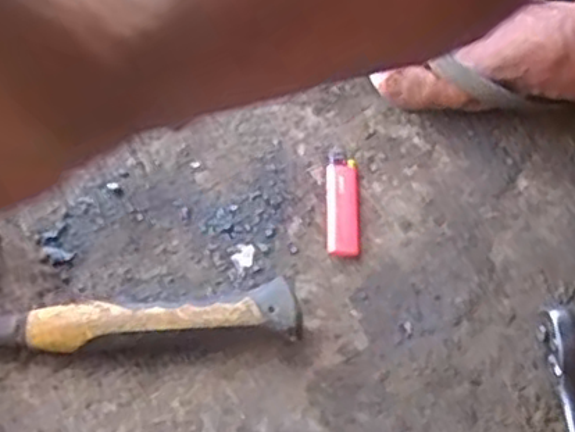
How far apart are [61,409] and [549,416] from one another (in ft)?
1.037

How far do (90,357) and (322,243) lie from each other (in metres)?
0.173

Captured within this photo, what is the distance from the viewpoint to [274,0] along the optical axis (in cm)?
24.2

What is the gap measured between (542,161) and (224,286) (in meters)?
0.242

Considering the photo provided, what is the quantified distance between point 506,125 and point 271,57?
391mm

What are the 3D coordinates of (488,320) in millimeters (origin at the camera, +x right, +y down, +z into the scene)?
(134, 69, 560)

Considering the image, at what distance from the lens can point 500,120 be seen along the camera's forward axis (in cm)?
61.0

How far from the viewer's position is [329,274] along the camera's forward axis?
587 mm

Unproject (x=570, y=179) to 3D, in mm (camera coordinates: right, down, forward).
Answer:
(200, -26, 590)

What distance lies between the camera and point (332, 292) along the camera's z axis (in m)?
0.582

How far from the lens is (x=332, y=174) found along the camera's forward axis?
1.961 ft

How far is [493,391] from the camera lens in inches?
21.40

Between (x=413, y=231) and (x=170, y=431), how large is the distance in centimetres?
21.0

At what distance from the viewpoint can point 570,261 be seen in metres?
0.571

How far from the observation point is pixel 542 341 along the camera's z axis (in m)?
0.537

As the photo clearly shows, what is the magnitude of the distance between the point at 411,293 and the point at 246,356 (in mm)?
118

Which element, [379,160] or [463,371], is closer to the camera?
[463,371]

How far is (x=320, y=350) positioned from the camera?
0.566m

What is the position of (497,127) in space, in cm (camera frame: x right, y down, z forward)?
(15.4, -6.5, 61.0)
